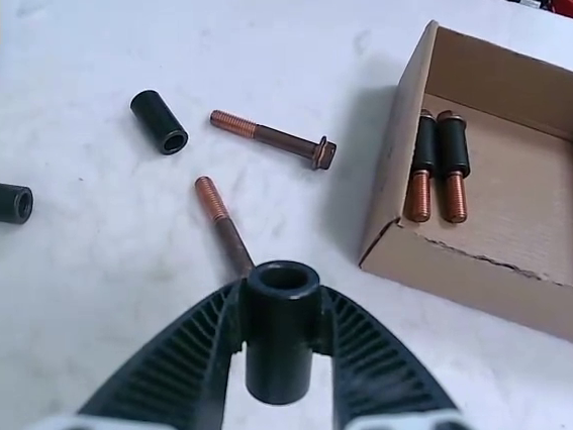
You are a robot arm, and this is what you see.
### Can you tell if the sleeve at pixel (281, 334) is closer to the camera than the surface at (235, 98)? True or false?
True

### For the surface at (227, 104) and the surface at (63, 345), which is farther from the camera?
surface at (227, 104)

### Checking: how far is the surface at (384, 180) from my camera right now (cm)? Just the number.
24.0

